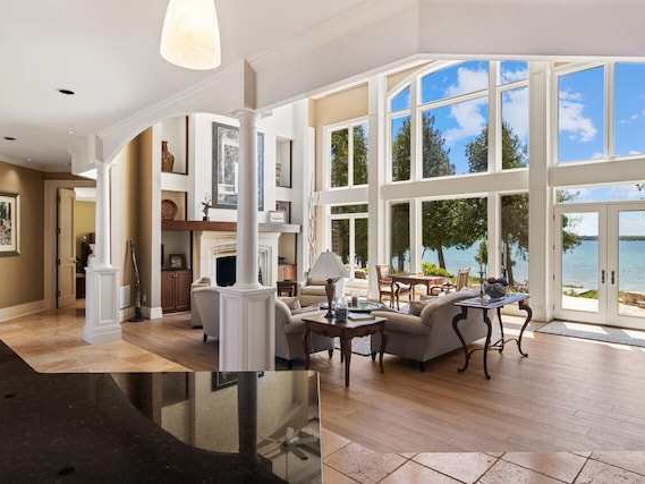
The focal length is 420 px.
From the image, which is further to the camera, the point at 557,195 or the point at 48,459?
the point at 557,195

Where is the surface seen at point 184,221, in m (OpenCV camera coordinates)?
(-2.51, -0.37, 7.67)

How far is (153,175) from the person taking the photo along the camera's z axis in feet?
23.5

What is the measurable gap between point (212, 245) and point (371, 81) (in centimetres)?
527

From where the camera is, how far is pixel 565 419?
3186mm

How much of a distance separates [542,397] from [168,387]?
3573 millimetres

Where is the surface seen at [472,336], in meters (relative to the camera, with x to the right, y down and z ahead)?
(1.83, 1.15, 5.10)

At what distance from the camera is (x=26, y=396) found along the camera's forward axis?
1059 mm

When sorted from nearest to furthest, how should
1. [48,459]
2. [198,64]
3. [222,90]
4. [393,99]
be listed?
[48,459], [198,64], [222,90], [393,99]

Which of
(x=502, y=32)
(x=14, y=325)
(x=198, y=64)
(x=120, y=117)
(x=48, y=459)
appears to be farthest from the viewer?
(x=14, y=325)

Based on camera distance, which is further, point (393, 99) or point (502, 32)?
point (393, 99)

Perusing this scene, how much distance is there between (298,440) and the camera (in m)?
0.84

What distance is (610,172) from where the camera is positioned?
646 cm

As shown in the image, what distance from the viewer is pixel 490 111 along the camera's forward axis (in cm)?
792

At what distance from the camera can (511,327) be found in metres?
6.55

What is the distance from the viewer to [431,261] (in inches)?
354

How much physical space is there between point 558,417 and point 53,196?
28.1ft

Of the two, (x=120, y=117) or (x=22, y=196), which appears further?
(x=22, y=196)

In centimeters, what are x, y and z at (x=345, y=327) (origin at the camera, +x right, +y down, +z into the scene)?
(22, 82, 406)

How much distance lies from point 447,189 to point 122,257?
20.2ft

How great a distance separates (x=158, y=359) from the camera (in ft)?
15.8

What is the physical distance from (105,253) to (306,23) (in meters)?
4.38

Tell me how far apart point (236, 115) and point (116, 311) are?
3.67 metres
